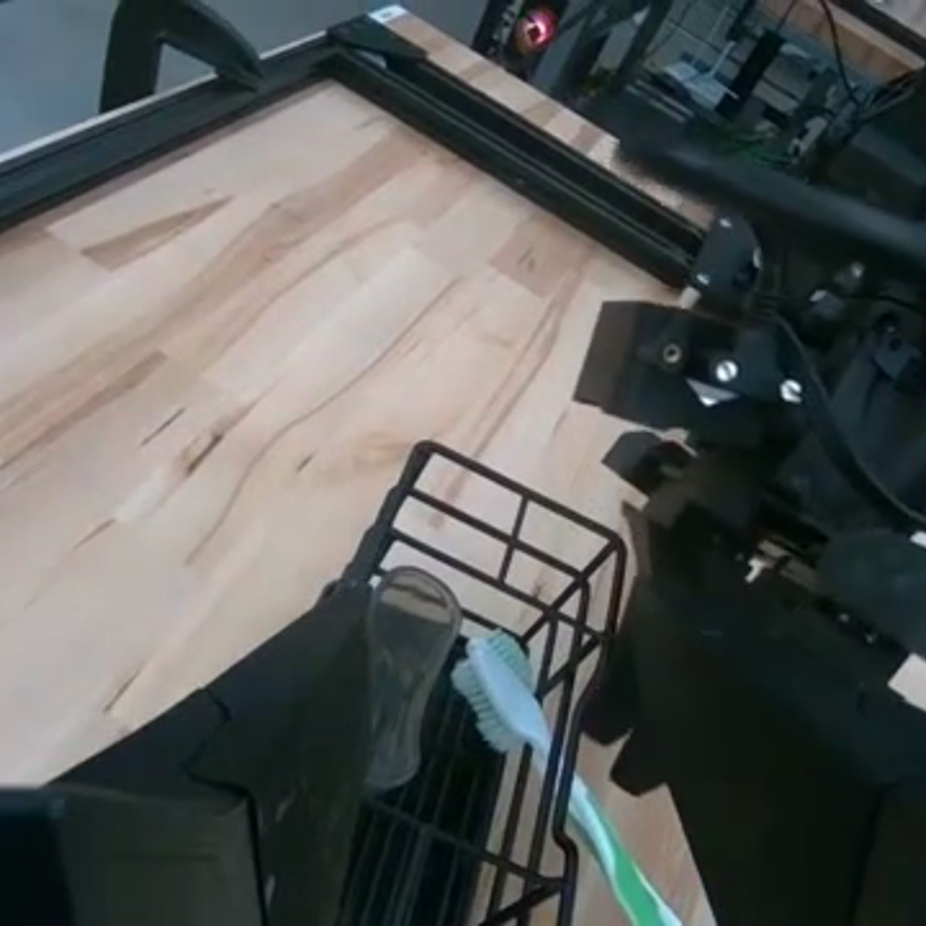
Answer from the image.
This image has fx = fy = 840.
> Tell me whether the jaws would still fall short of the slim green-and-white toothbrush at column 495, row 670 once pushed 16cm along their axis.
Nope
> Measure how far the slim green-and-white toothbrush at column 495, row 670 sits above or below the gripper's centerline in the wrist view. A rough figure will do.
9cm down
